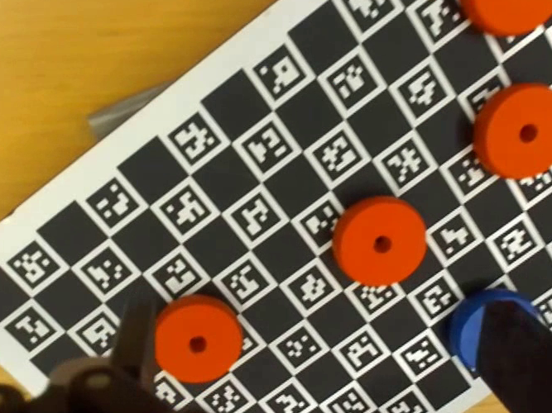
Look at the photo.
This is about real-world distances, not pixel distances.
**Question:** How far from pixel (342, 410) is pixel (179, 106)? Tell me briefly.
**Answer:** It's about 15.4 cm.

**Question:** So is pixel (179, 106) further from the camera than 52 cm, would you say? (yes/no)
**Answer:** no

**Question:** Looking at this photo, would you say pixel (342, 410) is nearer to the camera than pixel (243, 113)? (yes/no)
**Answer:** no

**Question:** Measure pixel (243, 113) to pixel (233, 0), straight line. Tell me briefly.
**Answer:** roughly 4.6 cm

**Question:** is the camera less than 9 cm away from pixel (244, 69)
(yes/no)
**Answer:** no

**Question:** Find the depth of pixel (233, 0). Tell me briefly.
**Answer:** Roughly 23.9 cm.

